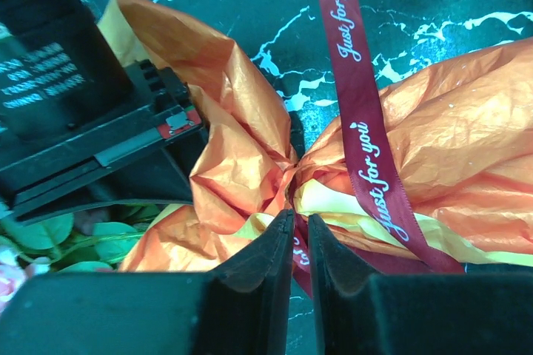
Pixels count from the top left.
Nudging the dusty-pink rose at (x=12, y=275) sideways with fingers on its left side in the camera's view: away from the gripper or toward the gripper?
Toward the gripper.

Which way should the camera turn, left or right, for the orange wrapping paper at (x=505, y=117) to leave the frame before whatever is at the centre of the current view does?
Left.

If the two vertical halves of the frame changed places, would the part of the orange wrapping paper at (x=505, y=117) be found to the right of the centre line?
No.

